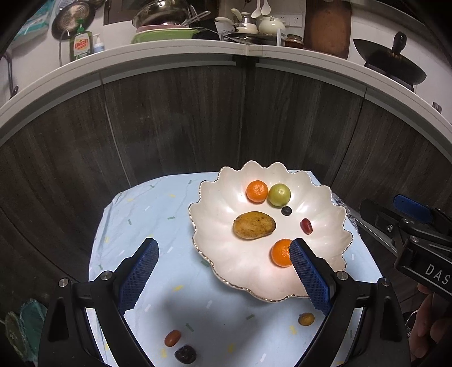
how wide would u say the green fruit at [280, 192] is
Use centimetres. Roughly is fine. Number only.
5
What distance separates the white scalloped bowl at [242, 264] from the camera? Use centimetres. Roughly is fine. Number only.
27
At what distance from the camera does the green fruit at [280, 192] appear? Use centimetres. Roughly is fine. Number only.
34
